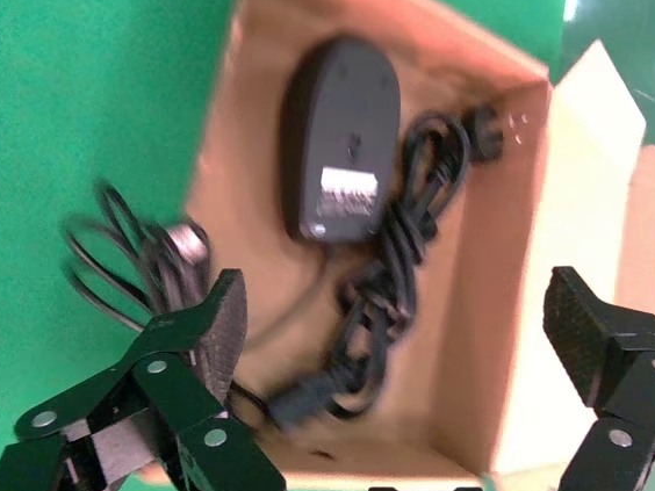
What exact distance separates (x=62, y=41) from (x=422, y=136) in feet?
0.66

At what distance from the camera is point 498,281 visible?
12.49 inches

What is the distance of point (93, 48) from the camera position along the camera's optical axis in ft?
0.81

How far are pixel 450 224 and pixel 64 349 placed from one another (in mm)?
241

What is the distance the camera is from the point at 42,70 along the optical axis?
0.777 ft

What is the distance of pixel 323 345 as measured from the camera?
29.8 cm

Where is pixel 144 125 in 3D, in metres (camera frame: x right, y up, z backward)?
(-0.087, 0.057, -0.251)

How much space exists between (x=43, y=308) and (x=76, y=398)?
147mm

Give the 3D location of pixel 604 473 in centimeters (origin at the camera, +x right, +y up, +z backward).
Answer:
(4.3, -3.5, -7.4)

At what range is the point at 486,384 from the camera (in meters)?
0.31

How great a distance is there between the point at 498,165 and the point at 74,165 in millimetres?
250

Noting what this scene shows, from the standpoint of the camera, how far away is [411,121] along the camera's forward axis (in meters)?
0.33

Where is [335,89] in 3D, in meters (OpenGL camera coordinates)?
(0.005, 0.081, -0.269)

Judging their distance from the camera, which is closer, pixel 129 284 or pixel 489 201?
pixel 129 284

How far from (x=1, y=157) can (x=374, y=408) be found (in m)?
0.23

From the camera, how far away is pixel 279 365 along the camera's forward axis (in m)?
0.29

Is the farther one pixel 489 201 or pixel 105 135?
pixel 489 201

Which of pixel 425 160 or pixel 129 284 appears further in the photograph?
pixel 425 160

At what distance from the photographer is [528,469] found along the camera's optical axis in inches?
12.25

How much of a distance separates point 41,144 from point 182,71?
0.244 ft

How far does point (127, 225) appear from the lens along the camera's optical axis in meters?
0.25
